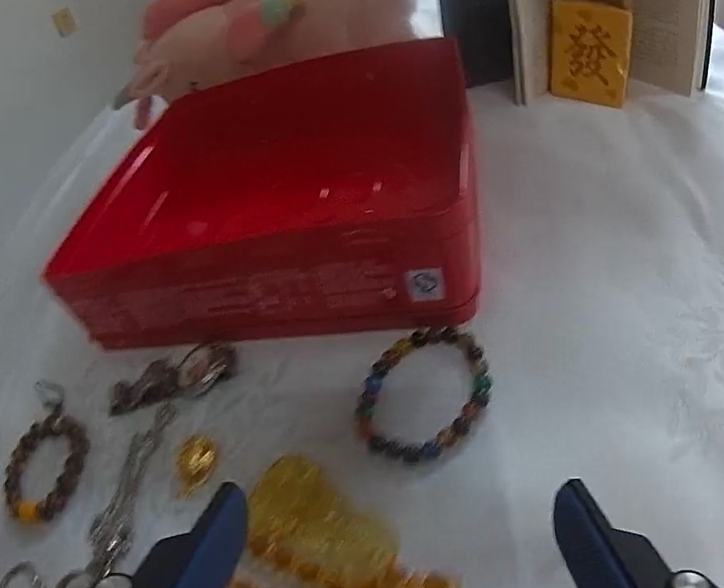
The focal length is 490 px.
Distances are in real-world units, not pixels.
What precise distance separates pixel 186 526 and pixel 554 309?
20.3 centimetres

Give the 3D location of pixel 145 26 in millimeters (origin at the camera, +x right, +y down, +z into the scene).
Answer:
(-215, -268, 398)

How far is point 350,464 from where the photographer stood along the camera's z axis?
7.86 inches

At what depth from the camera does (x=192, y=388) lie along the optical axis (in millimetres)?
245

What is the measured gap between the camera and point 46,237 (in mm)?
457

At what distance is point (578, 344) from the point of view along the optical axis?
20.9 cm

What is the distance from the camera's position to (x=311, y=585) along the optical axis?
0.166 metres

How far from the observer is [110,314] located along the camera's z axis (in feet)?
0.853

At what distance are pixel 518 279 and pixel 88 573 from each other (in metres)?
0.269

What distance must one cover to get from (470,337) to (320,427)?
81 millimetres

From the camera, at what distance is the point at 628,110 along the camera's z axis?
1.125ft

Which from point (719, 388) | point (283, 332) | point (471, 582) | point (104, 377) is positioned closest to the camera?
point (471, 582)

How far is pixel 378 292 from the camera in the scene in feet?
0.735

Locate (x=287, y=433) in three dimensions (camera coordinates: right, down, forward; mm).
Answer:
(-35, 63, 219)

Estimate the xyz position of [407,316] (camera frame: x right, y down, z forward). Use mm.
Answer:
(22, 11, 234)

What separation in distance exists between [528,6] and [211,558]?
394mm

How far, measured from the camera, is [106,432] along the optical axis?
247mm

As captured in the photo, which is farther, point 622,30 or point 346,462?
point 622,30

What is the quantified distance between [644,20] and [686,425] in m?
0.359

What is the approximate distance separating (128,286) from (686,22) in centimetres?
45.9

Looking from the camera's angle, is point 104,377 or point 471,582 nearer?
point 471,582

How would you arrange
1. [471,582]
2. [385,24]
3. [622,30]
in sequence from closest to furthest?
1. [471,582]
2. [622,30]
3. [385,24]

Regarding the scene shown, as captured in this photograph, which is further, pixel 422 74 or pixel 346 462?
pixel 422 74
